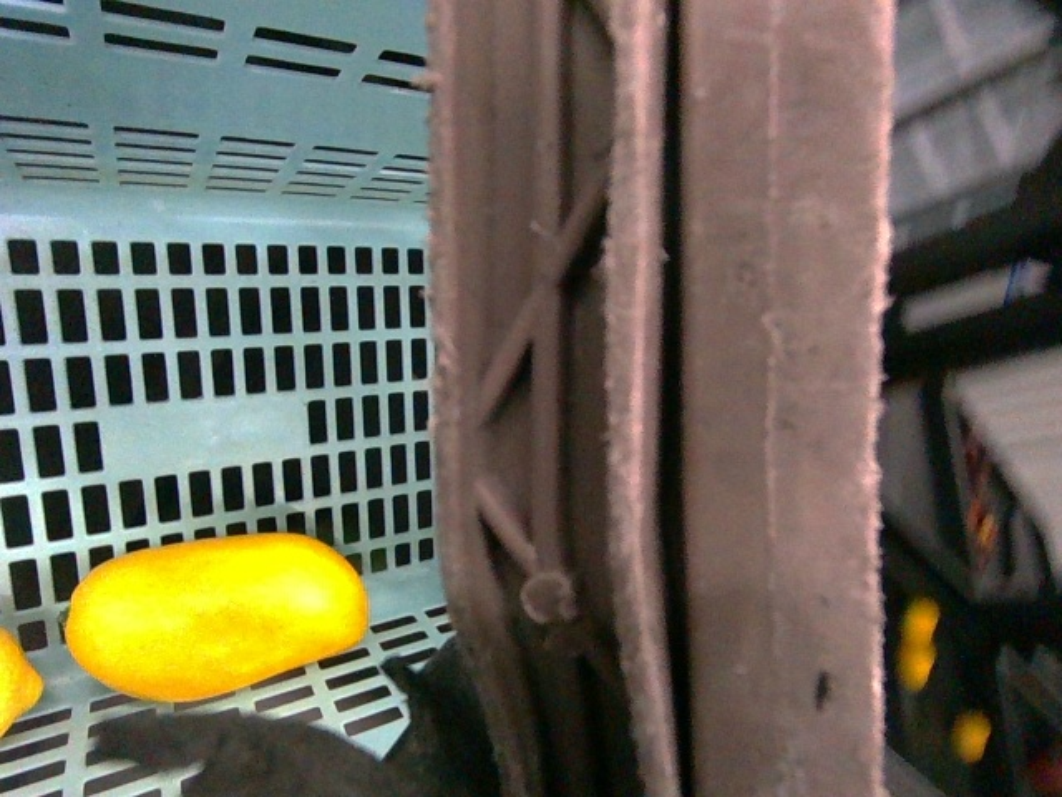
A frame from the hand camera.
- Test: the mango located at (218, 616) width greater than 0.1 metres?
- No
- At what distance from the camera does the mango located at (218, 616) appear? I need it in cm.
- Roughly 25.6 centimetres
